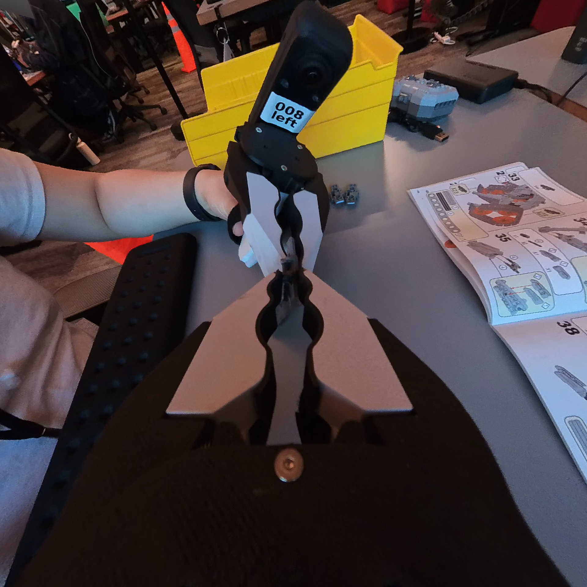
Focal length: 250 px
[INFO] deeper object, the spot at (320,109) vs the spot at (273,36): the spot at (273,36)
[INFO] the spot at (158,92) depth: 134.6 inches
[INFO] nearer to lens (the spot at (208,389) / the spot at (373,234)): the spot at (208,389)
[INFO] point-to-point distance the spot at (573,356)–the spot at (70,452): 14.8 inches
